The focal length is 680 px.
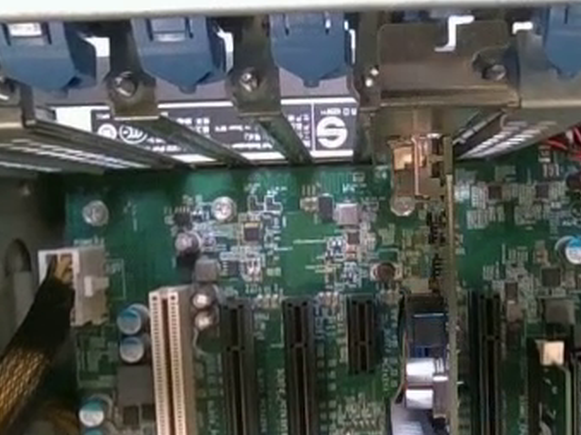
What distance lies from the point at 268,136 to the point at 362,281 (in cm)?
8.3

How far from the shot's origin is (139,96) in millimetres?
116

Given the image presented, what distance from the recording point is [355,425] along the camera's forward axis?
22.2 cm

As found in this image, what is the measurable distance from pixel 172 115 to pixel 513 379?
0.151 meters

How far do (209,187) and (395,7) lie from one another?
0.159 metres

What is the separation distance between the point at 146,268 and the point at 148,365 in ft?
0.105

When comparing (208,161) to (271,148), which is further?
(208,161)

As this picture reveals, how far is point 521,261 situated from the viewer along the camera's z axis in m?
0.217

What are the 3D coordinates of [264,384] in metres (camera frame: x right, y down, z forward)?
(-0.008, 0.056, 0.224)

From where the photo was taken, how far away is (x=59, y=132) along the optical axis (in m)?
0.135

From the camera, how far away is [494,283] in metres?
0.218

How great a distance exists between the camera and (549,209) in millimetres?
216

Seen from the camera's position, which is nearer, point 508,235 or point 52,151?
point 52,151

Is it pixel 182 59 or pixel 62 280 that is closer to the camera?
pixel 182 59

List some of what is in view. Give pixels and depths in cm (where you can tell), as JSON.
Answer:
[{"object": "green board", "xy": [542, 273], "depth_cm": 21.6}, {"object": "card", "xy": [432, 360]}]

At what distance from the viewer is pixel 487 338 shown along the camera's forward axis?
0.214 meters

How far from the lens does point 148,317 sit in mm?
226

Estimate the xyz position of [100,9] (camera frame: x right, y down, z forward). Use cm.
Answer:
(-1.9, -2.1, 7.4)
